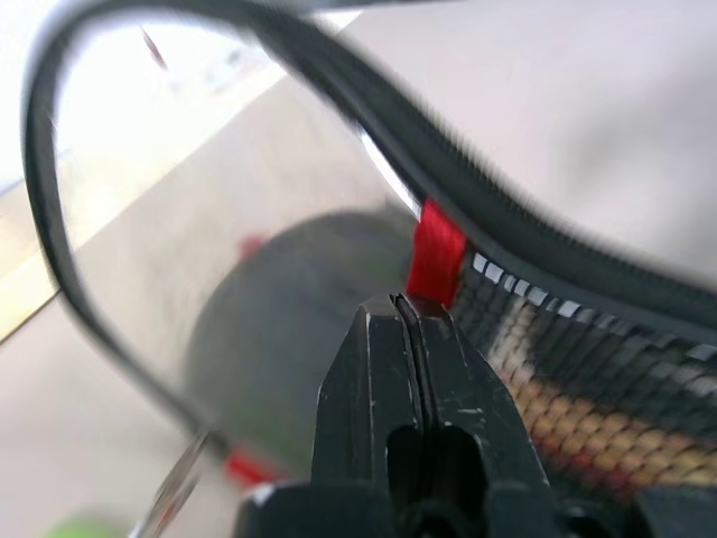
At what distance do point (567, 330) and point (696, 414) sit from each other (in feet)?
0.15

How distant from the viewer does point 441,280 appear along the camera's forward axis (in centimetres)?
9.8

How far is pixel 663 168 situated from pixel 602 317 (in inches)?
9.90

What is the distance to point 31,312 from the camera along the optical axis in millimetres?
331

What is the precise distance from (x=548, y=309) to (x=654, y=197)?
22.5 centimetres

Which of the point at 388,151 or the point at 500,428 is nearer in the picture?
the point at 500,428

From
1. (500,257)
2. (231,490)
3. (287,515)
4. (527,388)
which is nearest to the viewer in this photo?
(287,515)

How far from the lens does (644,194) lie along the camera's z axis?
26.7 centimetres

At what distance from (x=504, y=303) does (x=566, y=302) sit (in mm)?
13

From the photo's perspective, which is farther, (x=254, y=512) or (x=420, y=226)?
(x=420, y=226)

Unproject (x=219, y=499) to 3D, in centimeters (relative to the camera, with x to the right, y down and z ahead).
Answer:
(-6.3, 10.3, 19.6)

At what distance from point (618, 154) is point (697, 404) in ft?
0.80

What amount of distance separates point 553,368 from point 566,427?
0.095 feet

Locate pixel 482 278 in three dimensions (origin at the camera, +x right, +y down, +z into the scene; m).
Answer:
(0.026, 0.002, 0.093)

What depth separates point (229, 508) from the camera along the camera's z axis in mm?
192

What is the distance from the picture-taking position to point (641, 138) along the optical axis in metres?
0.30

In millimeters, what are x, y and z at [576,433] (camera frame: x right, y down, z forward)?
(64, 48, 128)

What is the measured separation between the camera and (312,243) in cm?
27.3

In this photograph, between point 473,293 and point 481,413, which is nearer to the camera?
point 481,413

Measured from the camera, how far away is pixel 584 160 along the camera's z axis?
303 millimetres

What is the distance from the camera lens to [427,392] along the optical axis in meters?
0.06

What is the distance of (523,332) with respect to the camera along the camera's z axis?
0.338 ft

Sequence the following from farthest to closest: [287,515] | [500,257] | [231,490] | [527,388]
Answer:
[231,490] > [527,388] > [500,257] > [287,515]
